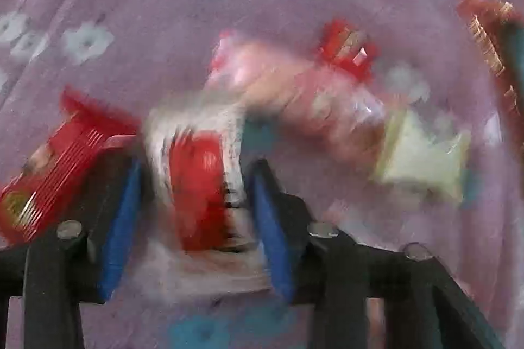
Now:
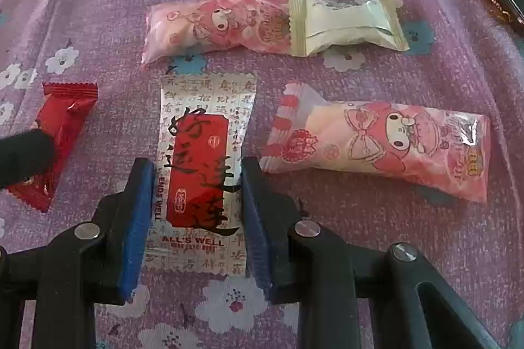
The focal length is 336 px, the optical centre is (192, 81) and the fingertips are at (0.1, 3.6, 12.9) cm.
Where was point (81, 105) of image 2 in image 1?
[114, 140]
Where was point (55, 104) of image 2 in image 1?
[78, 130]
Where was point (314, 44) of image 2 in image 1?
[394, 175]
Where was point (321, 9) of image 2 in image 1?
[415, 140]
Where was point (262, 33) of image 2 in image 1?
[351, 136]
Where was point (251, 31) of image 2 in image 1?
[344, 129]
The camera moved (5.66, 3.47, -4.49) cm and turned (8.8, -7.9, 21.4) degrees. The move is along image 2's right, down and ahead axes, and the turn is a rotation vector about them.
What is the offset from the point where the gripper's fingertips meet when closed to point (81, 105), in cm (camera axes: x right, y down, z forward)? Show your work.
Match in image 1: (114, 140)
Lens distortion: small
Corrected for the turn = (114, 140) rotated by (-8.8, 7.9, -21.4) degrees = (195, 209)
Disparity in x = 195 - 81 = 114 px
Pixels from centre = 195 - 192 = 3 px
Depth = (focal length * move right - pixels from centre * move ahead) / disparity = (336 * 5.66 - 3 * (-4.49)) / 114 = (1901.76 - (-13.47)) / 114 = 1915.23 / 114 = 16.8 cm
Right of the camera ~ -5.8 cm
Down from the camera ~ 1.2 cm
From the fingertips = (right, down, depth) - fingertips = (-5.8, 1.2, 16.8) - (0.1, 3.6, 12.9) = (-5.9, -2.4, 3.9) cm
Between the fingers? no
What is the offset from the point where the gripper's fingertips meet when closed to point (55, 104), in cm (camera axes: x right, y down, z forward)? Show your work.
Match in image 1: (78, 130)
Lens distortion: small
Corrected for the turn = (78, 130) rotated by (-8.8, 7.9, -21.4) degrees = (158, 211)
Disparity in y = 211 - 104 = 107 px
Pixels from centre = 211 - 81 = 130 px
Depth = (focal length * move down - pixels from centre * move ahead) / disparity = (336 * 3.47 - 130 * (-4.49)) / 107 = (1165.92 - (-583.7)) / 107 = 1749.62 / 107 = 16.4 cm
Right of the camera ~ -7.1 cm
Down from the camera ~ 1.2 cm
From the fingertips = (right, down, depth) - fingertips = (-7.1, 1.2, 16.4) - (0.1, 3.6, 12.9) = (-7.2, -2.4, 3.5) cm
Between the fingers? no
